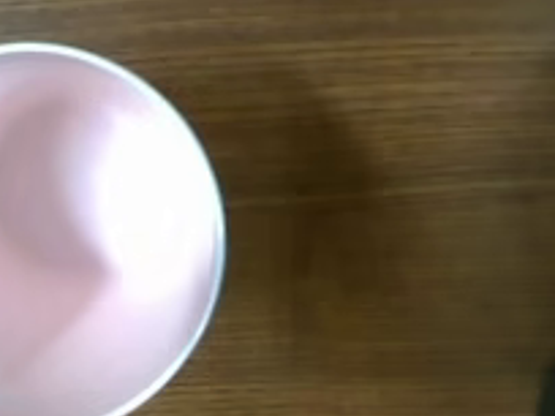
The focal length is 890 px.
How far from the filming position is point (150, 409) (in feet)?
0.876

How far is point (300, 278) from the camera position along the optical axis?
0.872 ft

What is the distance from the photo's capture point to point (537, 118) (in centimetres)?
26.7

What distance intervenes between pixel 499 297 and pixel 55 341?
5.23 inches

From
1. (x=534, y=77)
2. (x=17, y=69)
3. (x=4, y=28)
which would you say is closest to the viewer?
(x=17, y=69)

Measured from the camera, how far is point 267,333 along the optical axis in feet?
0.877

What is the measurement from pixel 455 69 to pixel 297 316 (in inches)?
3.40

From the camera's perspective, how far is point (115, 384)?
0.615 ft

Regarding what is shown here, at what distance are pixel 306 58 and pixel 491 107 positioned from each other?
0.057m

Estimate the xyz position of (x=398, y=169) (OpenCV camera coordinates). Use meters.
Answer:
(0.035, -0.012, 0.264)

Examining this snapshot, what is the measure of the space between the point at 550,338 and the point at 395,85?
90 millimetres

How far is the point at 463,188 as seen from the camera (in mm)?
267

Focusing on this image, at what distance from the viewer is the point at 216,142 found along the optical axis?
256 mm

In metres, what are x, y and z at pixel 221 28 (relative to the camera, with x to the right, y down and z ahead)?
(-0.016, -0.052, 0.251)

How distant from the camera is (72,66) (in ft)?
0.570

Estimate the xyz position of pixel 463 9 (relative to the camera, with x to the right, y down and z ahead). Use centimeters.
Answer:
(5.4, -5.9, 25.9)

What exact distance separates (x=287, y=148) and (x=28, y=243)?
7.8 cm

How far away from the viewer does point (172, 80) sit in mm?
252

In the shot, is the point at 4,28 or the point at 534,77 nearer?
the point at 4,28

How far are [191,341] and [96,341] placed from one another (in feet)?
0.154

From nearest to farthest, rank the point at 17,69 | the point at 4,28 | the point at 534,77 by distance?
the point at 17,69, the point at 4,28, the point at 534,77
